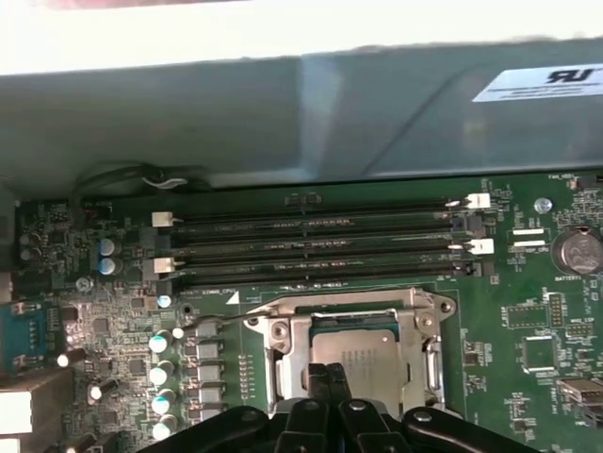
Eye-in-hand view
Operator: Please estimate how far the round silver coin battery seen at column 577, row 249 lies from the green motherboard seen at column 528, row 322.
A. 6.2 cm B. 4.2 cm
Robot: B
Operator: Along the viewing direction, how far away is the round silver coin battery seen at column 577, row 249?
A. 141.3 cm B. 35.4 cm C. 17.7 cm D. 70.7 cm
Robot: C
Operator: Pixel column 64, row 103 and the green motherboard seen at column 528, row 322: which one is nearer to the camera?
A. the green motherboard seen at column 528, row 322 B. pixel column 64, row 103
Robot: B
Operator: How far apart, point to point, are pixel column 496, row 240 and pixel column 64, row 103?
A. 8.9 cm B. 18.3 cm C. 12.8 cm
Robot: B
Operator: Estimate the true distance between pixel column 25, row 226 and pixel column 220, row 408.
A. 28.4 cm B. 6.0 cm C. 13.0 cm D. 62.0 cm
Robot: C
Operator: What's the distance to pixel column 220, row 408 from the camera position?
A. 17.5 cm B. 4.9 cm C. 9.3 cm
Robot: A
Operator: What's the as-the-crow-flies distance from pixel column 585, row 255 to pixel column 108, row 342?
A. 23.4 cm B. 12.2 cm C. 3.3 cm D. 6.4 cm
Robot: A
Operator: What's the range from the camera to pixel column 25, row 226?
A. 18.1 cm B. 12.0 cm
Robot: A
